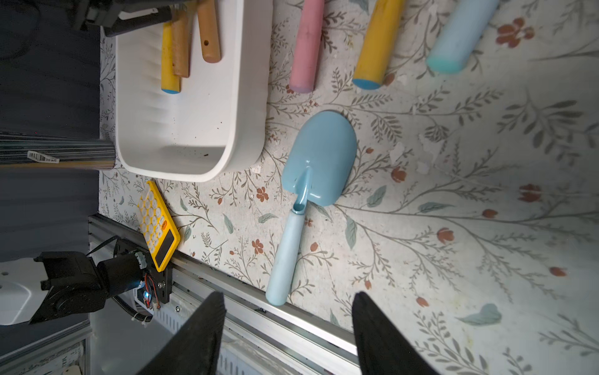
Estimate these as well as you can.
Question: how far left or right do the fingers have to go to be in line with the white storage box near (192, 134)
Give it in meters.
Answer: left: 0.154 metres

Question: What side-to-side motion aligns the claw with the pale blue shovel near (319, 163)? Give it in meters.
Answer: right: 0.027 metres

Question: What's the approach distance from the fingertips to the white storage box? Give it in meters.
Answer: about 0.260 metres

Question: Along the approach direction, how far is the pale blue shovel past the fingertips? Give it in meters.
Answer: about 0.130 metres

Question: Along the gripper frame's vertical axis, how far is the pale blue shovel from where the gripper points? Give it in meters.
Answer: up: 0.013 metres

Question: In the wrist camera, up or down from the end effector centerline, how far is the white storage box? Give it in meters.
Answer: up: 0.006 metres

